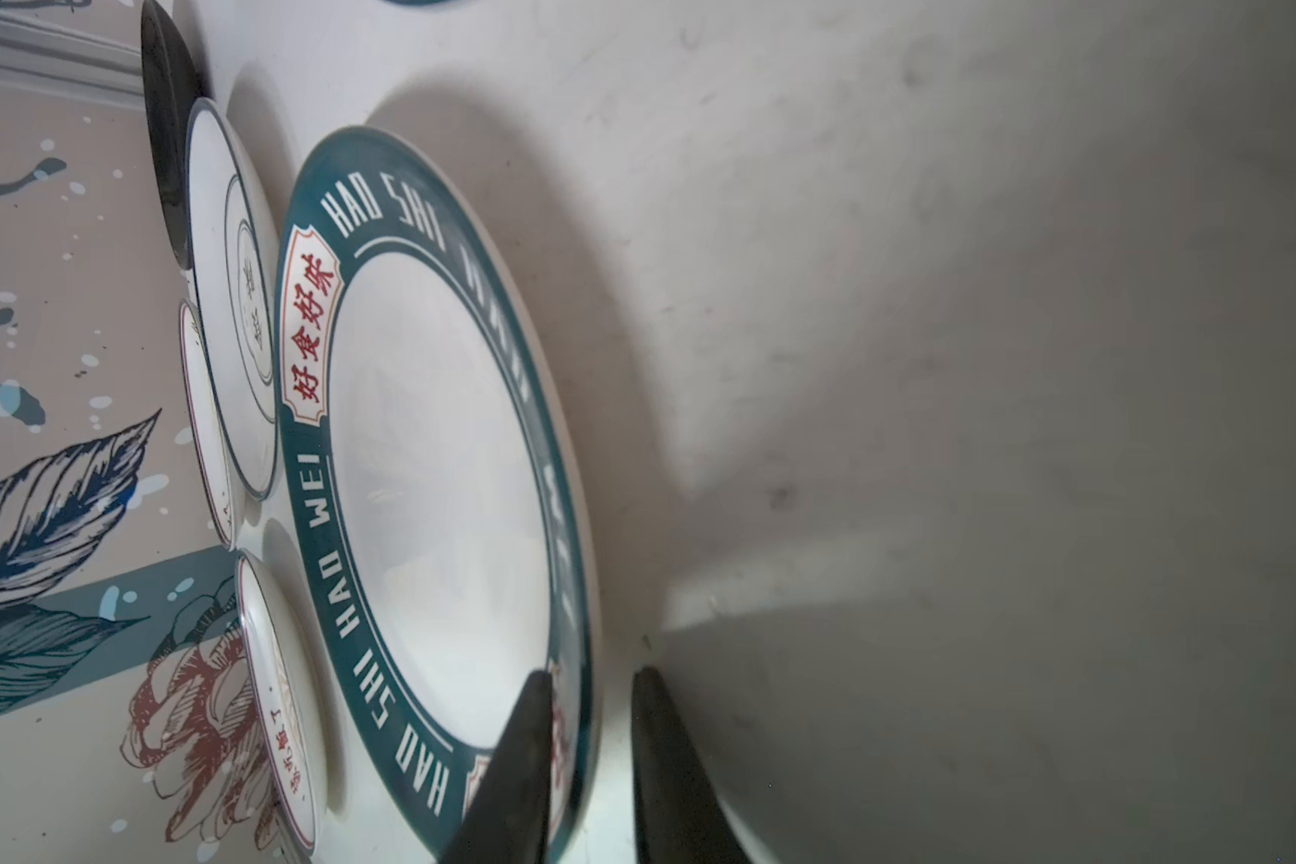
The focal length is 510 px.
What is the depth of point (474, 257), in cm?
8.7
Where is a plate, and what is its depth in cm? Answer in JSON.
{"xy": [232, 229], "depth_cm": 27.9}
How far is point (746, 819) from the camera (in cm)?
8.3
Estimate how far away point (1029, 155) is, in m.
0.047
